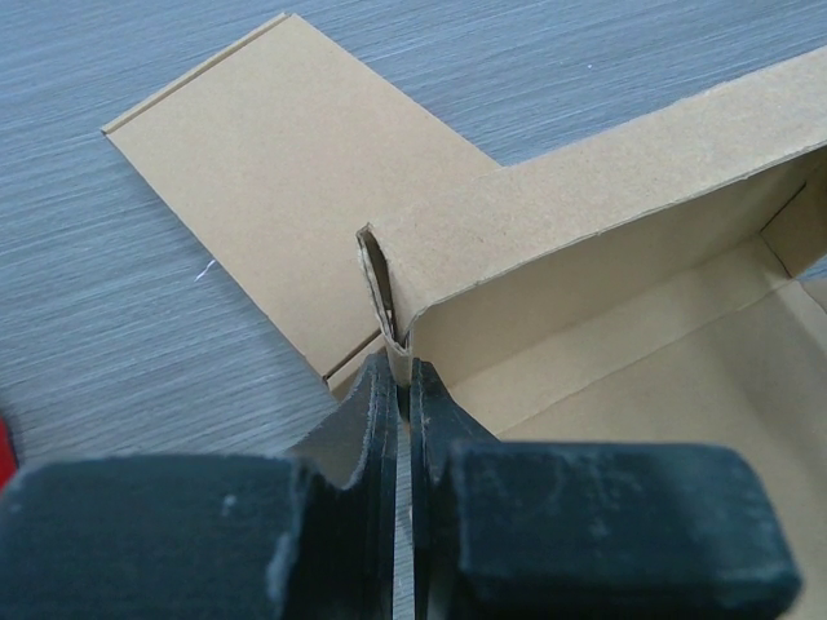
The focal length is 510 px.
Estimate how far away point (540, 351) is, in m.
0.231
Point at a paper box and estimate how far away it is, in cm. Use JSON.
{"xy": [279, 145], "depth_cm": 26.1}
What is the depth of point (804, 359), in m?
0.226
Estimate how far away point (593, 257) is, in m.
0.185
